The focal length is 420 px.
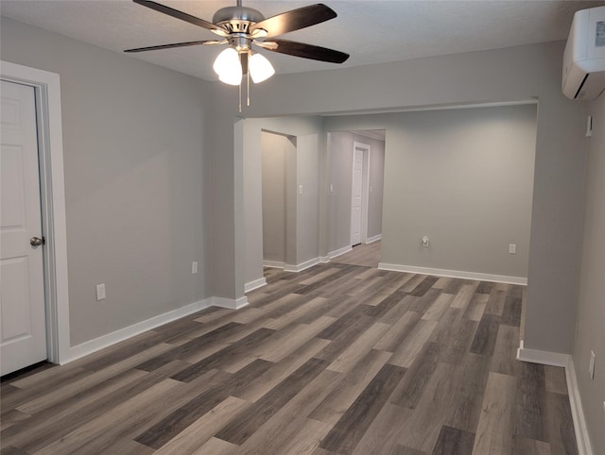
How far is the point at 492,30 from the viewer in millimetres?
2754

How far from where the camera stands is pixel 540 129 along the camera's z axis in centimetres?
305

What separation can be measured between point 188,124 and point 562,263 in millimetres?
3429

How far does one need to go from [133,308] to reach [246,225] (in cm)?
186

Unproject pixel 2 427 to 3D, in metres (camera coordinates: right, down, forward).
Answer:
(-1.65, 1.10, 2.32)

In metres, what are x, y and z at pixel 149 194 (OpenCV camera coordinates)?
(-1.36, -0.29, 3.76)

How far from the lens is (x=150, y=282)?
12.6 ft

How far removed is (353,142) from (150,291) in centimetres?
499

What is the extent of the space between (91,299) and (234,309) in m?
1.49

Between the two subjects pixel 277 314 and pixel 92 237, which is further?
pixel 277 314

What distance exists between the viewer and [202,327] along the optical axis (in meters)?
3.91

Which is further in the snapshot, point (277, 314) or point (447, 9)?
point (277, 314)

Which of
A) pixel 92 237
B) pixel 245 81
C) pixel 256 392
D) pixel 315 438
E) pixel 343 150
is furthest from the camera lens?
pixel 343 150

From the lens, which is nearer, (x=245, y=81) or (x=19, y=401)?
(x=19, y=401)

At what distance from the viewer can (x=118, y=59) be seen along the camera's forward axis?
339 cm

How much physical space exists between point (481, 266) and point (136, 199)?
176 inches

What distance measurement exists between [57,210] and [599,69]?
11.1ft

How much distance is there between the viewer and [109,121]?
336 cm

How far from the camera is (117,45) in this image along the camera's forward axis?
318 centimetres

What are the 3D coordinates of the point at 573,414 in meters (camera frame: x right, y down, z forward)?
(1.57, 1.09, 2.45)

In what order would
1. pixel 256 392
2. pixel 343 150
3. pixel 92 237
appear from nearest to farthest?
pixel 256 392 → pixel 92 237 → pixel 343 150

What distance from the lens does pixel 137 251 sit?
145 inches

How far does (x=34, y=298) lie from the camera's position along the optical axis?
3.01 m
